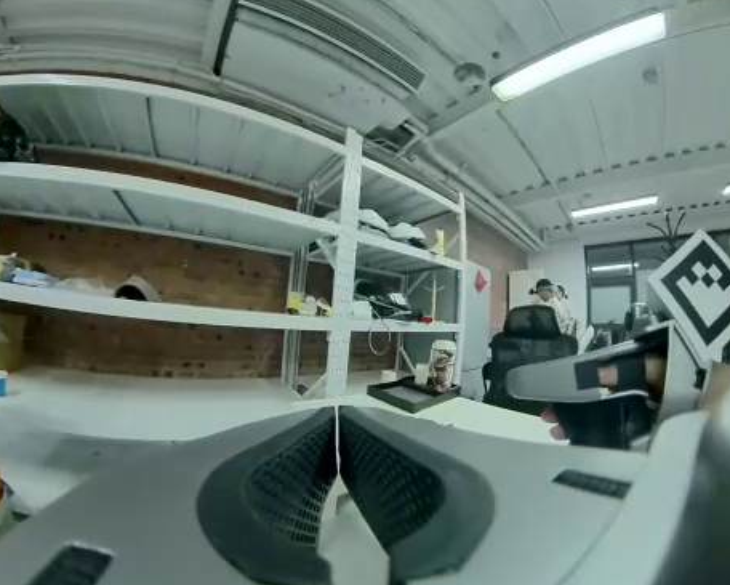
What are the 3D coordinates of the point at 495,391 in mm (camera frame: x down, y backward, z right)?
(597, -1350, 799)

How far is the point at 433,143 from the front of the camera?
6.504 ft

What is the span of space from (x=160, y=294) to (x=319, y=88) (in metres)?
1.68

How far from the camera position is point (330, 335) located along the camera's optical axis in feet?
3.31

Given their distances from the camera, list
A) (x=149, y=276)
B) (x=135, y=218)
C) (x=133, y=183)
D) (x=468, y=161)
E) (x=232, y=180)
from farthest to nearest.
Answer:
(x=468, y=161) → (x=232, y=180) → (x=149, y=276) → (x=135, y=218) → (x=133, y=183)

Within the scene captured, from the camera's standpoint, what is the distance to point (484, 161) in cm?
252.7

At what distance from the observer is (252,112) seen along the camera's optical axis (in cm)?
79.6

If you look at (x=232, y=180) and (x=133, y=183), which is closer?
(x=133, y=183)

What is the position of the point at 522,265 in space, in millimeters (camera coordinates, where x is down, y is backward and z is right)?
(-512, -4360, 3073)

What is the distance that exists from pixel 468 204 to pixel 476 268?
4.402 ft

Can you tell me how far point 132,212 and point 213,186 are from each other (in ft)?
1.75

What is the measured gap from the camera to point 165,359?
42.17 inches

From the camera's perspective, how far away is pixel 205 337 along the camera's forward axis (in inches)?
48.04

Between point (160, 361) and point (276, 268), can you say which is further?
point (276, 268)

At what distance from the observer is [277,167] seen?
123.5cm

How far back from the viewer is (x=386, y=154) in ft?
6.62

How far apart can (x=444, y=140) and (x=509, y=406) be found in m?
2.45

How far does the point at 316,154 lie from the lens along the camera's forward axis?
1.12 metres

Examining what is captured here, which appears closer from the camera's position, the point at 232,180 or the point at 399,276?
the point at 232,180

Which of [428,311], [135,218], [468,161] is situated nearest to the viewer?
[135,218]

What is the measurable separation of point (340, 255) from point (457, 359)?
111.3 centimetres

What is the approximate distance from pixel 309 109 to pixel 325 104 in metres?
0.14

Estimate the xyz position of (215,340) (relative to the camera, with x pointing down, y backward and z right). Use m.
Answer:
(0.292, -1.254, -0.878)
